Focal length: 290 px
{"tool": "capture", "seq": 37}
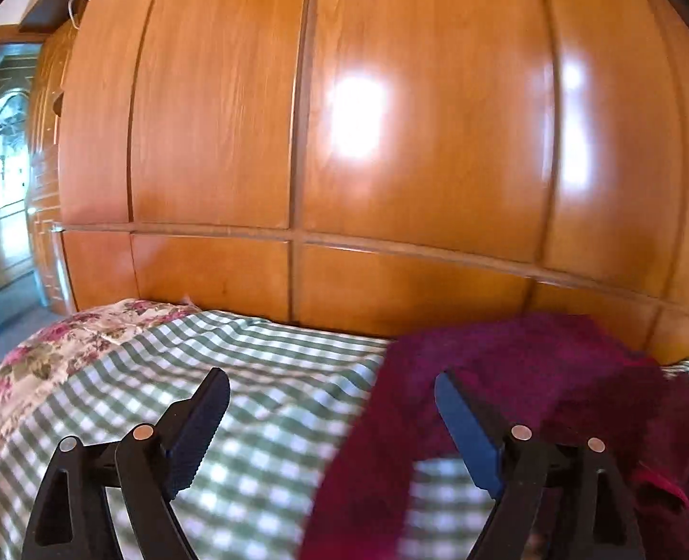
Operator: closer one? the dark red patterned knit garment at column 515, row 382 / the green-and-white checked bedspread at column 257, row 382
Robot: dark red patterned knit garment
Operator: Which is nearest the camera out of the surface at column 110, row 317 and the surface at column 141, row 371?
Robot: surface at column 141, row 371
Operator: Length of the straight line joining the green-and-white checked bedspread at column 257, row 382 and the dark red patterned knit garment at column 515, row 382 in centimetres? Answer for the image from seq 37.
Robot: 29.6
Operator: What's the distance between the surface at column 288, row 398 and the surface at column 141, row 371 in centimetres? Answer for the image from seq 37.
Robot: 21.4
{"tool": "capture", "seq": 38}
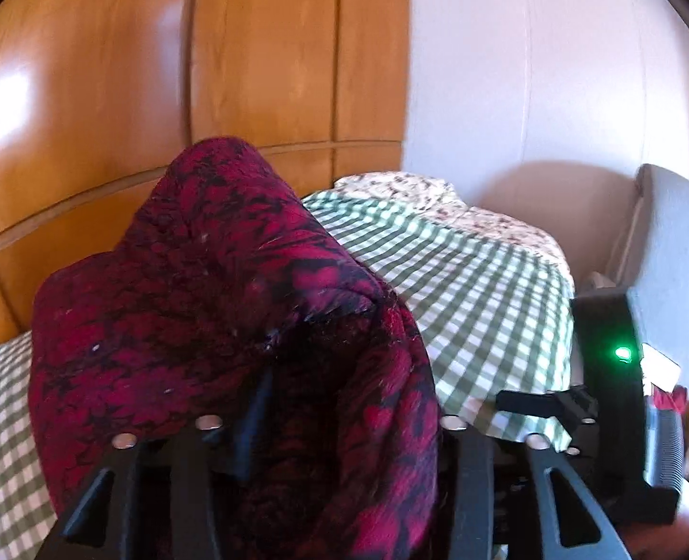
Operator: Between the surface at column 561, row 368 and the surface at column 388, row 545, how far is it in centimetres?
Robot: 31.1
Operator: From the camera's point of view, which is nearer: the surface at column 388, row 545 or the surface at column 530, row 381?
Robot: surface at column 388, row 545
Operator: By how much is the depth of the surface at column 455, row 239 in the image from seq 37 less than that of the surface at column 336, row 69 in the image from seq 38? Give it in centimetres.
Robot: 18.2
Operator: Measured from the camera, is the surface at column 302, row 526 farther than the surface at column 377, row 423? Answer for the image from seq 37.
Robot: no
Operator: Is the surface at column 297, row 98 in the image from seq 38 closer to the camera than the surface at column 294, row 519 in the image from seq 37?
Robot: no
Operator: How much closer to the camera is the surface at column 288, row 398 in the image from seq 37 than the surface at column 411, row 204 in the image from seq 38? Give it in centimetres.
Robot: 41.2
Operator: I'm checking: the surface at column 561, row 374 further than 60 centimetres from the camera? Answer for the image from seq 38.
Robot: no
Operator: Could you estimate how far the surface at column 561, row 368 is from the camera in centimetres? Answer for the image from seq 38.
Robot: 25.2
